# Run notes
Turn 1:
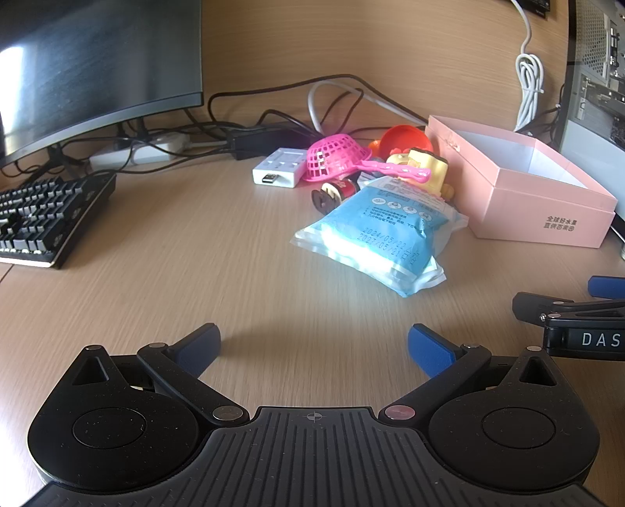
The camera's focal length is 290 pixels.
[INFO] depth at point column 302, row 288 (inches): 7.4
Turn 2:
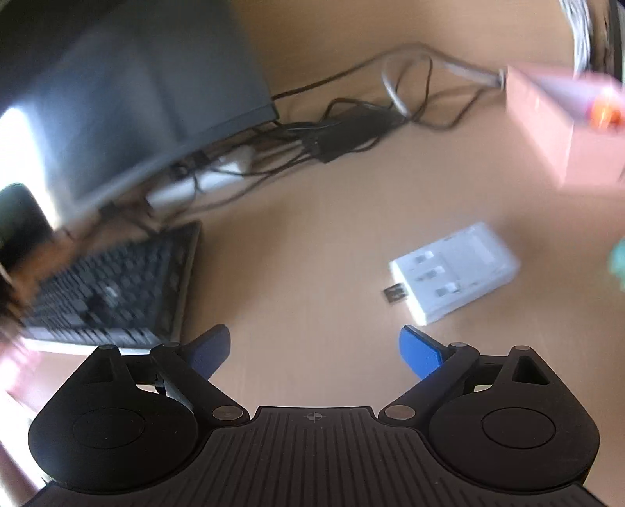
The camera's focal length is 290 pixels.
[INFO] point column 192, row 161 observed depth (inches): 15.0
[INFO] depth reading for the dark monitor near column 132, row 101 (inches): 9.0
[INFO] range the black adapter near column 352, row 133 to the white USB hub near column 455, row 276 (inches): 9.0
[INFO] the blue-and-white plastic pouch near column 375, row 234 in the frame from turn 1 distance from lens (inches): 6.2
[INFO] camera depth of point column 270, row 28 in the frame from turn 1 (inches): 12.4
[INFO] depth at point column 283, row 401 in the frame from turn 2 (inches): 6.6
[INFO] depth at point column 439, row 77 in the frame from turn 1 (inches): 13.8
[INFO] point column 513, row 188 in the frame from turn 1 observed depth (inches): 8.0
